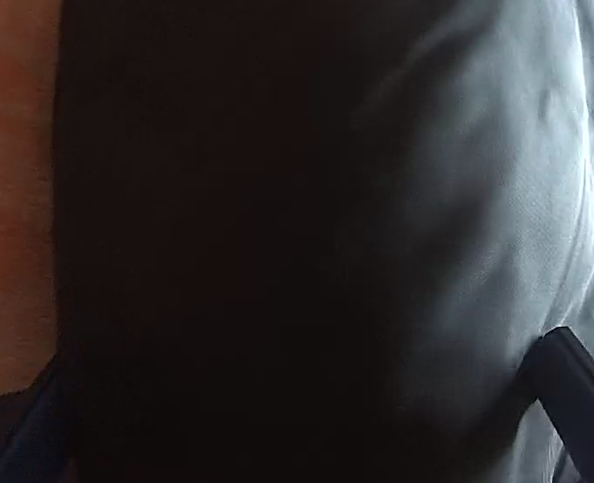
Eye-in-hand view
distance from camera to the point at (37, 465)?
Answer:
Approximately 8.4 cm.
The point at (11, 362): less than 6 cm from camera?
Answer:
No
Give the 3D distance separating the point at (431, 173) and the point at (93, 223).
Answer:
roughly 5.7 cm
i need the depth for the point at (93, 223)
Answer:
I'd say 8.6 cm.
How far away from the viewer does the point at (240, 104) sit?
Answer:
8.1 cm or so.
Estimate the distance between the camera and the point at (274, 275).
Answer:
I'd say 8.1 cm.
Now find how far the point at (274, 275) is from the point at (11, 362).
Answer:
About 6.3 cm apart.
